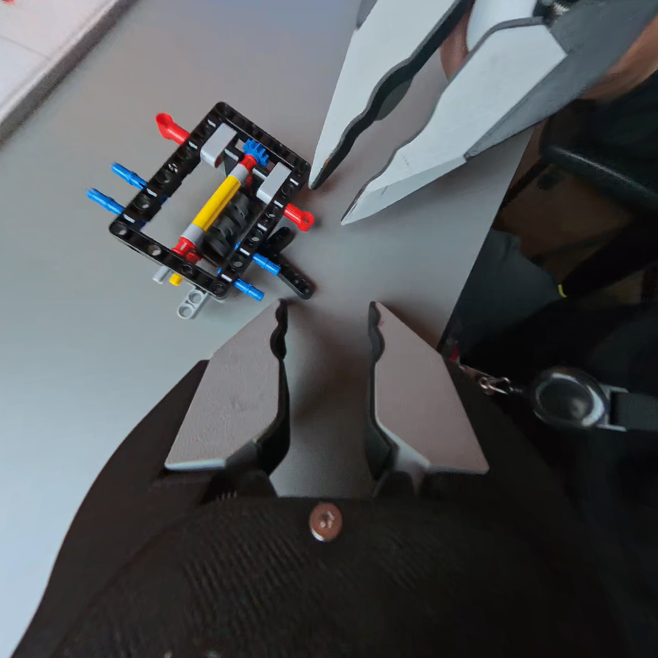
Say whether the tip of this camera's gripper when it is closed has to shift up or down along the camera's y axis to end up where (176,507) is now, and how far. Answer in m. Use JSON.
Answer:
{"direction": "down", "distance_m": 0.051}

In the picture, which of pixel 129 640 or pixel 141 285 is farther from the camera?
pixel 141 285

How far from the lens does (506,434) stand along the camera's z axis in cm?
6.9

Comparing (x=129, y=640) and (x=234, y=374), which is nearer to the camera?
(x=129, y=640)

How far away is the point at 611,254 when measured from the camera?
32.4cm

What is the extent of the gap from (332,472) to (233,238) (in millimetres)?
131

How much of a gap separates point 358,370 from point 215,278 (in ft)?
0.284

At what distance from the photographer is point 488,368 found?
211 millimetres

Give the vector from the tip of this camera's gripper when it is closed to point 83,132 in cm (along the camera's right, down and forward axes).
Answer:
(-14.9, -10.5, 1.6)

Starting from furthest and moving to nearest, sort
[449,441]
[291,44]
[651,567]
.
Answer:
[291,44], [651,567], [449,441]

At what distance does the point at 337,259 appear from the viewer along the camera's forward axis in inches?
6.51

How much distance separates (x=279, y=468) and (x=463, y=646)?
0.111 meters

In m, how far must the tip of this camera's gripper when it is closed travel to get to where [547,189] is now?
1.293

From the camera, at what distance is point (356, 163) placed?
7.16 inches

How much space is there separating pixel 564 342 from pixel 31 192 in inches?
13.33

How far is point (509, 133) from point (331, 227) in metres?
0.094

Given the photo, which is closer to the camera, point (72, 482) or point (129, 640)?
point (129, 640)

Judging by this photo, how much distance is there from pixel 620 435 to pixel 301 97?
269mm

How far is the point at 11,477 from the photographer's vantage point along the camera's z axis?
12.5cm

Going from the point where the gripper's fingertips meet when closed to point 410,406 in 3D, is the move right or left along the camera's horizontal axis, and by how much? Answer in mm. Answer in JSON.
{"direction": "right", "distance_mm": 23}

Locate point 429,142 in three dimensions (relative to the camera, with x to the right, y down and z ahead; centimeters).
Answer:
(4.4, -8.1, 11.9)

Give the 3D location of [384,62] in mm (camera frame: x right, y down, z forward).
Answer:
(23, -111, 115)

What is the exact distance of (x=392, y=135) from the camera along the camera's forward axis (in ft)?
0.622

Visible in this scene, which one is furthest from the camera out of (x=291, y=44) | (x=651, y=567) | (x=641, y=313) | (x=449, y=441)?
(x=291, y=44)

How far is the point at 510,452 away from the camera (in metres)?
0.065

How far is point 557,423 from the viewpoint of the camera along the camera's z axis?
13.9cm

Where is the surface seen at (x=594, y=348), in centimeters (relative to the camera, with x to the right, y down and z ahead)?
(16.1, 1.2, 16.7)
